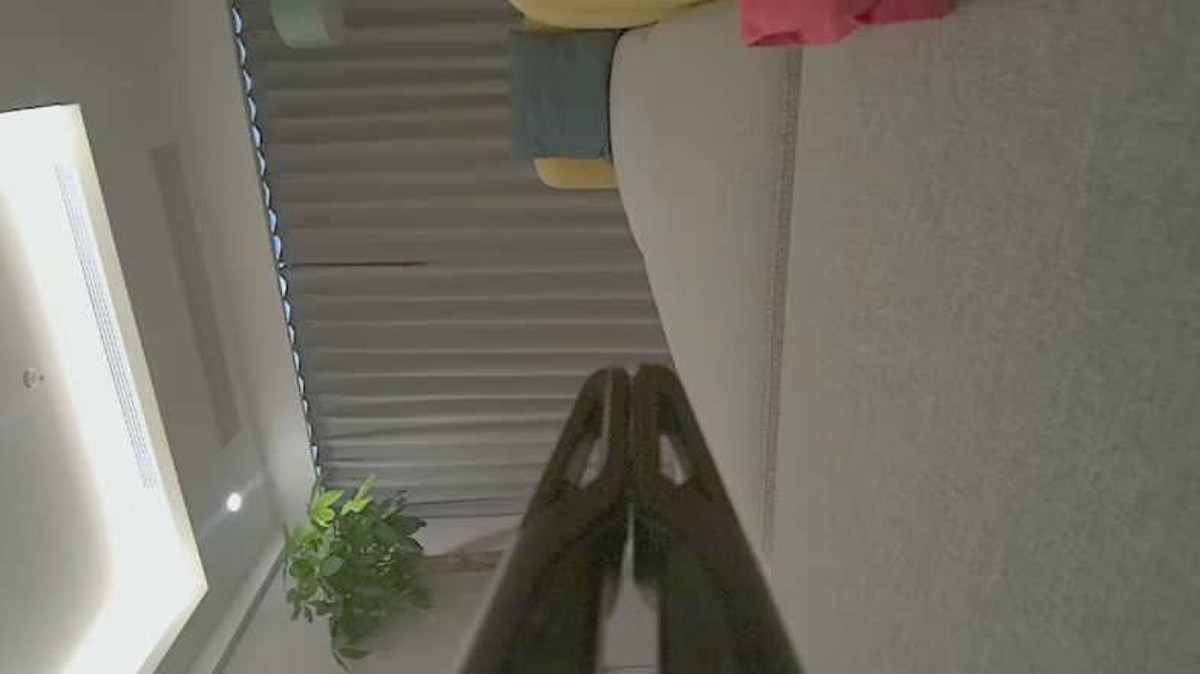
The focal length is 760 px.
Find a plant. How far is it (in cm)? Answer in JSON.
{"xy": [354, 585], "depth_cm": 345.1}
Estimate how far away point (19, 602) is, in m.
2.648
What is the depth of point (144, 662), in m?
3.169
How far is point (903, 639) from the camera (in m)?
0.267
